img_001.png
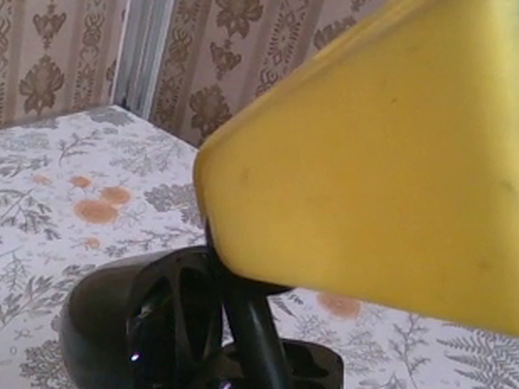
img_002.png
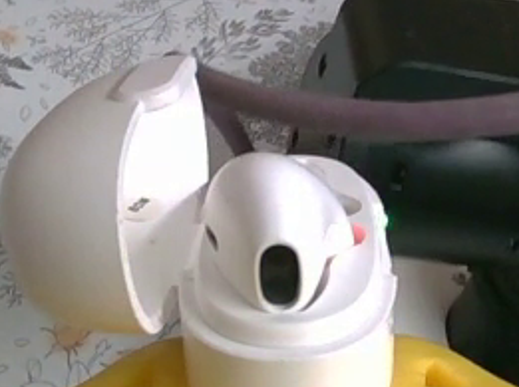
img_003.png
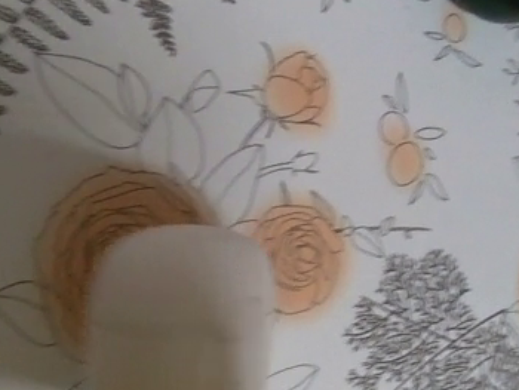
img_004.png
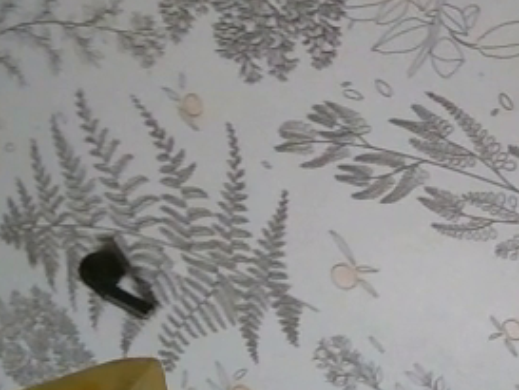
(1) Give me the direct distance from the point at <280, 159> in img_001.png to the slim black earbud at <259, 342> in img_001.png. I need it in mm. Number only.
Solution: 25
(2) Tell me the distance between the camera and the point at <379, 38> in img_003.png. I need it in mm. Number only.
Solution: 156
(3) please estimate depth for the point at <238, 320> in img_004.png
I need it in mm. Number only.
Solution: 253
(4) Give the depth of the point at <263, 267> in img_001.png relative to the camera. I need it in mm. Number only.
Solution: 72
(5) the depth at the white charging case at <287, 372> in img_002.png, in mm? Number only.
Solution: 67
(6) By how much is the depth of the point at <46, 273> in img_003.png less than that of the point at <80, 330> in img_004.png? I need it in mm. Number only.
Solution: 206
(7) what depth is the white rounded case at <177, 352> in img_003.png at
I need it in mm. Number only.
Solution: 86
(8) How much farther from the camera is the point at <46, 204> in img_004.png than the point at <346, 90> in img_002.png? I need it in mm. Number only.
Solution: 129
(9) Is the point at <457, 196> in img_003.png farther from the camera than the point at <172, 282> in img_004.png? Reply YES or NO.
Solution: NO
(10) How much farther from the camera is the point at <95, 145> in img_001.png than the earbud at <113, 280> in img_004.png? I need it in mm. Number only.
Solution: 444
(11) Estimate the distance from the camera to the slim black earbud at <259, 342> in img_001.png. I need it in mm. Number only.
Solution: 81
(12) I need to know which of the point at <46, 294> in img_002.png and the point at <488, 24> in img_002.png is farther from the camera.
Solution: point at <488, 24> in img_002.png
